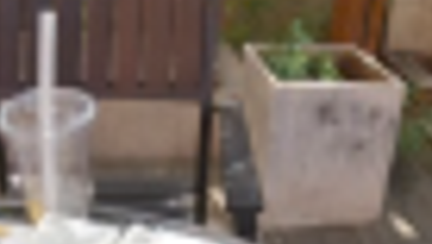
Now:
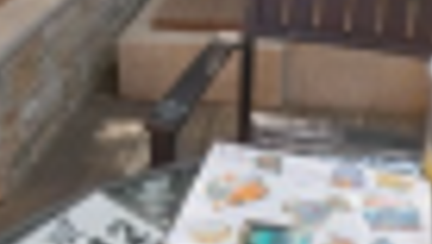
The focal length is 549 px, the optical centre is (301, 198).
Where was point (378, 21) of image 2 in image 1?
[113, 68]
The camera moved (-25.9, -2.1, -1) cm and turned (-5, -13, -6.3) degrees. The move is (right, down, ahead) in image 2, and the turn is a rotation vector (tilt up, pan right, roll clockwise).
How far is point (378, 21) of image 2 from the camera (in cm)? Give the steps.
Match in image 1: (113, 68)
Lens distortion: too large to triangulate
Estimated depth ≈ 107.6 cm
